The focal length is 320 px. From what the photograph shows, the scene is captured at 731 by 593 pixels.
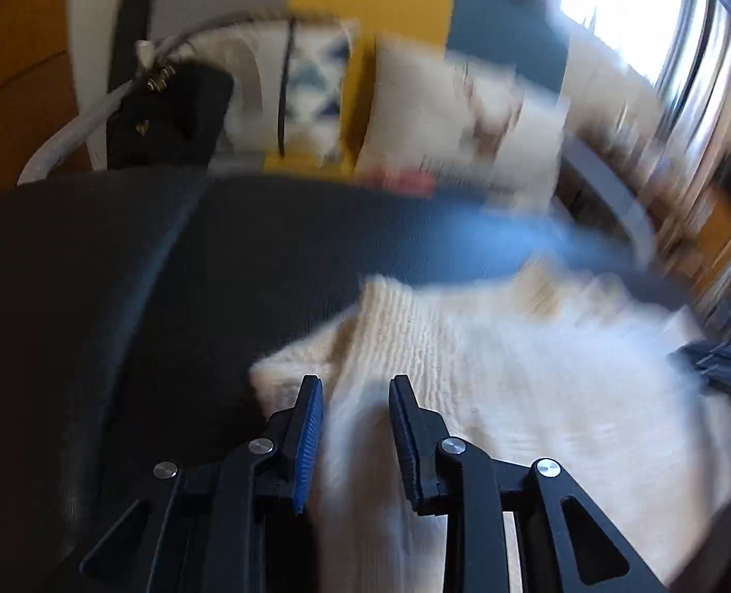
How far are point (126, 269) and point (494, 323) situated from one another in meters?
0.254

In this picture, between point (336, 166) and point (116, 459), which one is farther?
point (336, 166)

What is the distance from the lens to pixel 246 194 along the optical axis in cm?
25.1

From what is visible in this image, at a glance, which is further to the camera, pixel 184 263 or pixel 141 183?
pixel 141 183

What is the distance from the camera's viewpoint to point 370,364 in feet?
0.506

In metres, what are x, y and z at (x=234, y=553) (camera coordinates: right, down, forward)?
(-0.024, 0.049, 0.042)

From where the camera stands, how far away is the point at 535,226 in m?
0.313

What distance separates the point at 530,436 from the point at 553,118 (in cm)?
81.9

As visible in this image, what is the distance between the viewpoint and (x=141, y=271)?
0.182 metres

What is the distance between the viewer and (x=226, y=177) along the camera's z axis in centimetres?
26.6

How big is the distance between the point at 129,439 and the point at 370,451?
4.78 inches

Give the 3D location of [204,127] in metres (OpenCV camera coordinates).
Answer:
(-0.278, -0.300, 0.453)

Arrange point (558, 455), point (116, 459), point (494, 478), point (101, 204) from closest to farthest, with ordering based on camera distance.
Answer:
point (494, 478) < point (116, 459) < point (558, 455) < point (101, 204)

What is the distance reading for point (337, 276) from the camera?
0.210 m

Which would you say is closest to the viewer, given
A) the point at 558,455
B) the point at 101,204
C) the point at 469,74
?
the point at 558,455

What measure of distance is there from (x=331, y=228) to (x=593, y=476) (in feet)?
0.808

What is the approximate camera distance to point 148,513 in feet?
0.162

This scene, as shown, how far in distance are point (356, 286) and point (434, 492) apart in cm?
15.2

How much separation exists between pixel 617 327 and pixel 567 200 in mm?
1251

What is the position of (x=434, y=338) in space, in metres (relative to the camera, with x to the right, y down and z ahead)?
(0.039, 0.023, 0.176)

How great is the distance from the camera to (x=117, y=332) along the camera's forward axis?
0.493ft

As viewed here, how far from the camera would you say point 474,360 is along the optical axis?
17.0cm
